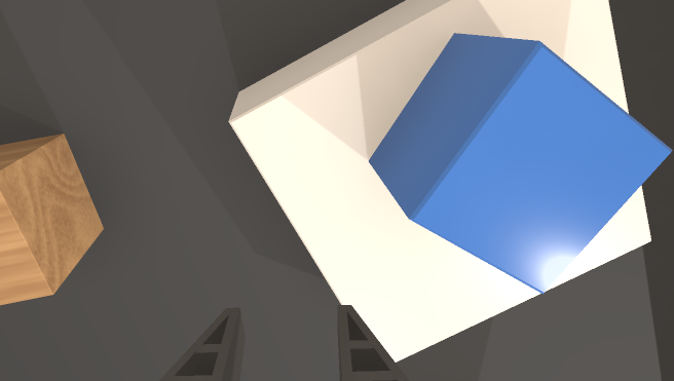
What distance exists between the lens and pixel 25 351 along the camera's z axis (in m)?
0.271

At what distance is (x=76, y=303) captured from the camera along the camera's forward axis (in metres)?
0.264

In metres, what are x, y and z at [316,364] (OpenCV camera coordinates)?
(-0.015, 0.127, 0.310)

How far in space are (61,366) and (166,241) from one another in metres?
0.120

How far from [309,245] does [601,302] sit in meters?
0.258

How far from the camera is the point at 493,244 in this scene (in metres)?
0.135

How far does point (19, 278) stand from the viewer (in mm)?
182

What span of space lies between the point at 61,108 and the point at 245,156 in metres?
0.097

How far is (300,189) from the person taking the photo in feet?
0.593

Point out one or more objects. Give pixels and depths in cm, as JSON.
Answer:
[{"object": "box", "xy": [358, 104], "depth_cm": 17.1}, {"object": "block", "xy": [514, 156], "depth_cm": 12.5}]

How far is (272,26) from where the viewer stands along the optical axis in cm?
22.4

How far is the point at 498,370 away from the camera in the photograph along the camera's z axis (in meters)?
0.339

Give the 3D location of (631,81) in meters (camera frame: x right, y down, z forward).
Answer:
(0.671, -0.246, 1.019)

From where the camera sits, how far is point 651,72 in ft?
3.342
